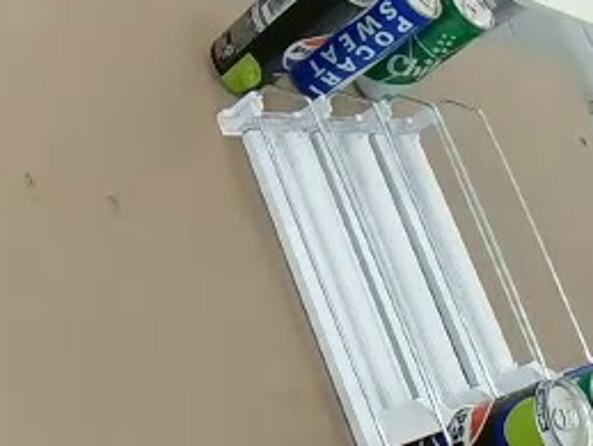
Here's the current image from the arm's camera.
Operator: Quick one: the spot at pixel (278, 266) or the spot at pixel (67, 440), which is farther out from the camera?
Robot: spot at pixel (278, 266)
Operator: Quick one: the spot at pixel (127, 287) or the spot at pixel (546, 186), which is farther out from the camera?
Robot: spot at pixel (546, 186)
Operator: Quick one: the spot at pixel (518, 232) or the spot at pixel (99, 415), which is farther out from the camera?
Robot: spot at pixel (518, 232)
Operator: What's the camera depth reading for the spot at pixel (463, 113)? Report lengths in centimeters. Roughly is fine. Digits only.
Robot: 85
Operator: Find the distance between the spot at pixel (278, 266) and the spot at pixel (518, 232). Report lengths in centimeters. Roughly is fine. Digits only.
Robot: 34
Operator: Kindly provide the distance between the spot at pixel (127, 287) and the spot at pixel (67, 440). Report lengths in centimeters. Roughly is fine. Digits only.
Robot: 11
